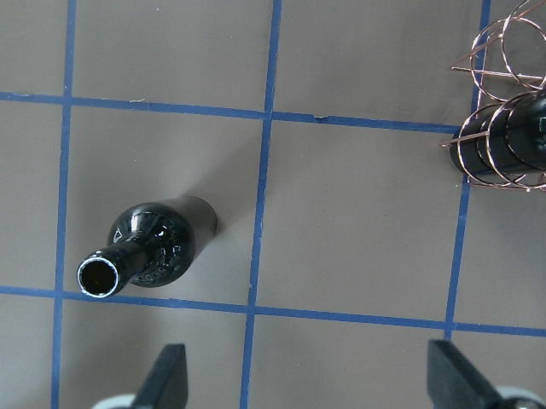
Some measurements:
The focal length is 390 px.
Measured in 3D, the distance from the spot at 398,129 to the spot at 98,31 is 374 mm.
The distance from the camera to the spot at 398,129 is 470 mm.
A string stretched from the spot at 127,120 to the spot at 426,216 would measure 379 mm.
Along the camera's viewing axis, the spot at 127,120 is 473 mm out.
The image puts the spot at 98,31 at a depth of 465 mm.
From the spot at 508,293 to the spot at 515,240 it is 66 mm.
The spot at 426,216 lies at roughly 478 mm from the camera.
